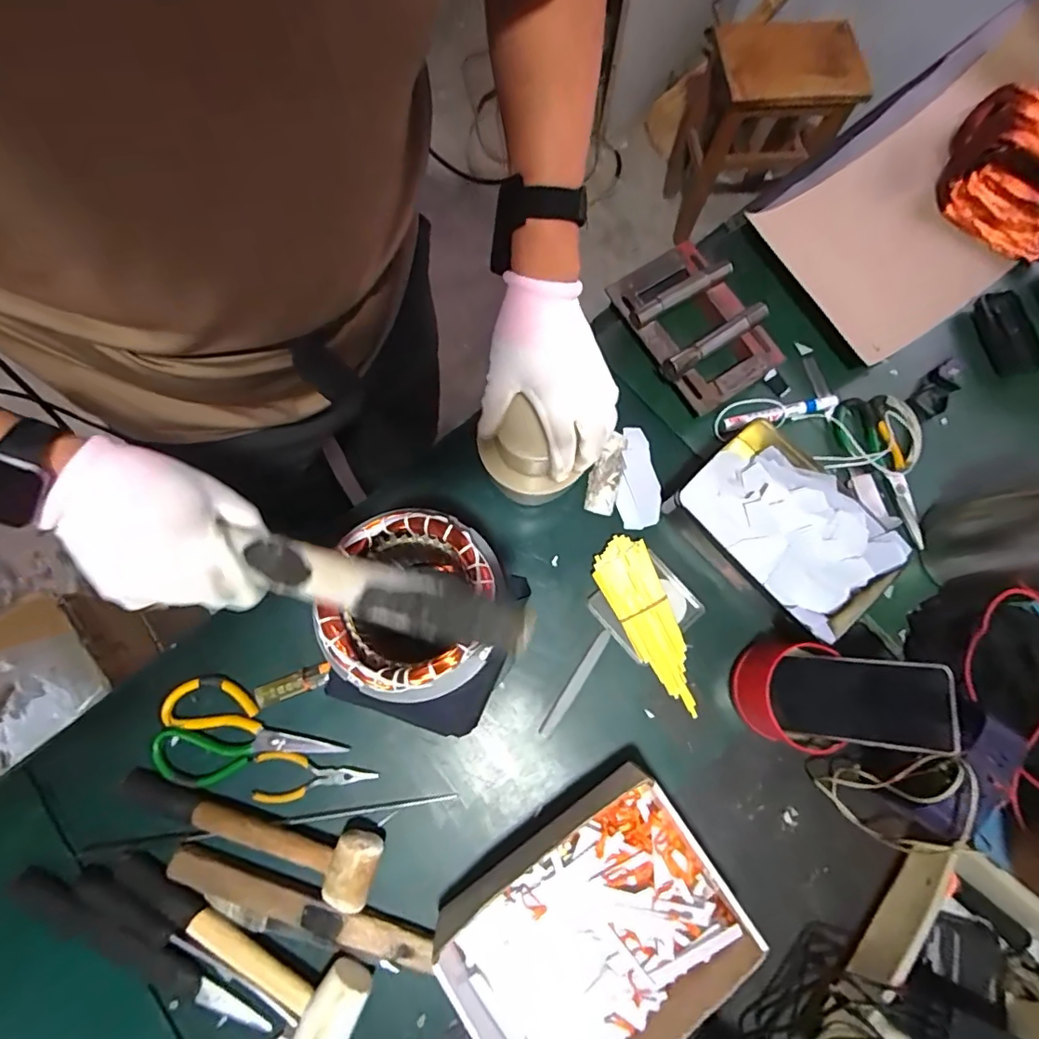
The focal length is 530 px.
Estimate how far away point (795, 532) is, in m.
0.541
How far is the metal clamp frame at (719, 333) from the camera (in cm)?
63.4
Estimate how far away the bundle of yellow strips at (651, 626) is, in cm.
56.9
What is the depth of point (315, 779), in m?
0.522
